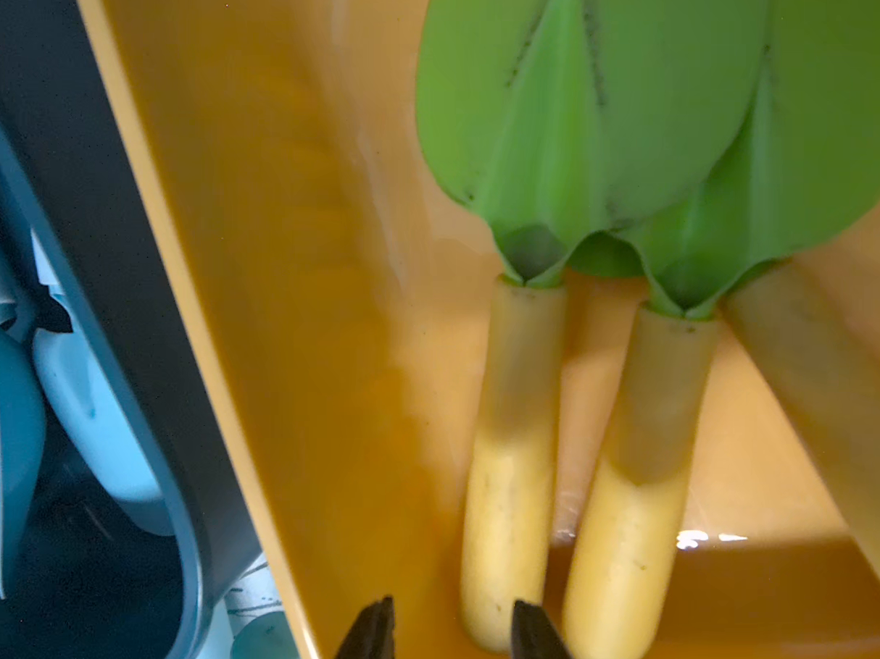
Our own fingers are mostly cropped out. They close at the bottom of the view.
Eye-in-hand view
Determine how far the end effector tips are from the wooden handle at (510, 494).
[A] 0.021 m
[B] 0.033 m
[B] 0.033 m
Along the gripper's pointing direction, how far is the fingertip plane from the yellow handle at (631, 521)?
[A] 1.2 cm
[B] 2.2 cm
[B] 2.2 cm
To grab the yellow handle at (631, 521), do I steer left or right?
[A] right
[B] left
[A] right
